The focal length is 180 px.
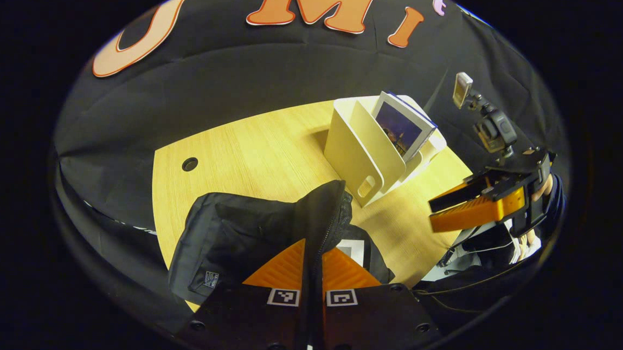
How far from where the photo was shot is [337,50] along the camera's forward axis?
0.421 meters

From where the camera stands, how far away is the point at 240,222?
0.298 m

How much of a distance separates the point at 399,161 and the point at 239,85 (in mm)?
504

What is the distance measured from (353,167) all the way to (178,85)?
1.773 feet

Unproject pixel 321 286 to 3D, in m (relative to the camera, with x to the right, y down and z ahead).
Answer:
(0.006, 0.065, 0.072)

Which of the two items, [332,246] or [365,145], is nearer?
[332,246]

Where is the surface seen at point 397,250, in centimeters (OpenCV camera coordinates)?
(22.9, 22.8, 38.1)

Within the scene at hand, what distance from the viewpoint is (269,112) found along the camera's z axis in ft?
2.034

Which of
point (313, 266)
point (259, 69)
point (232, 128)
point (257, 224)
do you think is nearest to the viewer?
point (313, 266)

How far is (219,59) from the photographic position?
1.002 ft

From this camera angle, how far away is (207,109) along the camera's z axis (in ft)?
1.461

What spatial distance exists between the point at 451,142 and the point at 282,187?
4.192ft

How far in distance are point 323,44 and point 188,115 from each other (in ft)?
1.622

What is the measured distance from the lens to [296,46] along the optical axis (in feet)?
1.211

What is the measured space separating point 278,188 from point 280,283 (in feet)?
1.244

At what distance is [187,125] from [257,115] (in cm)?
26.0

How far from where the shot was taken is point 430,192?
1.662 ft

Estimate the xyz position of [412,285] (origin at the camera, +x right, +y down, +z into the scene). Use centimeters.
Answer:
(27.8, 34.3, 32.0)

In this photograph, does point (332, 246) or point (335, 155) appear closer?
point (332, 246)

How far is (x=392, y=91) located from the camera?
2.525ft

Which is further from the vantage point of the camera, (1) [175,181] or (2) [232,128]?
(2) [232,128]

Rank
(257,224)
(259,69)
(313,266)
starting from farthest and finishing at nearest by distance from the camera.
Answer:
(259,69) > (257,224) > (313,266)

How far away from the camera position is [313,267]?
91 mm
